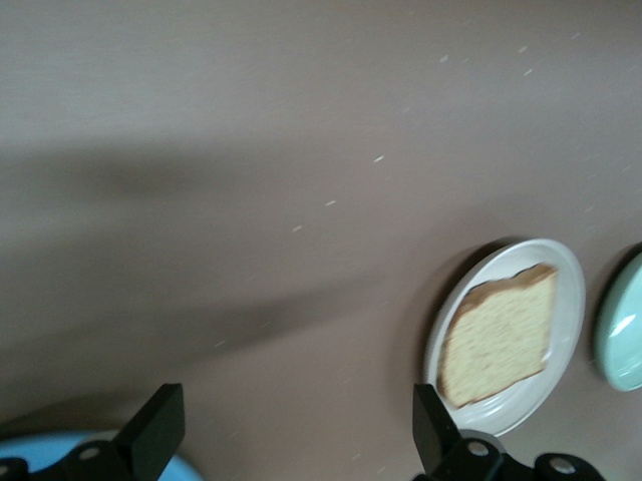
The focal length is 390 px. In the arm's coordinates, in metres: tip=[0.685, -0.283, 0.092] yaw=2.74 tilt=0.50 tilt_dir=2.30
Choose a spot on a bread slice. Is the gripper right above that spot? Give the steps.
Bread slice: at (496, 343)
Going straight down, the gripper lands at: (238, 301)
Error right in the image ~ 0.240 m
Error up in the image ~ -0.095 m
Image right, in the arm's axes = (cos(yaw), sin(yaw)) = (cos(2.74), sin(2.74)) = (-0.920, 0.391)
Image up, in the arm's axes = (-sin(yaw), cos(yaw)) = (-0.391, -0.920)
Move = error right * image right + error up * image up = 0.240 * (-0.920, 0.391) + (-0.095) * (-0.391, -0.920) = (-0.184, 0.181) m
New position = tip + move = (0.685, -0.283) + (-0.184, 0.181) = (0.501, -0.102) m
Length of the move = sqrt((-0.184)**2 + 0.181**2) = 0.258 m
Lined up (within 0.02 m)? 0.258 >= 0.02, so no
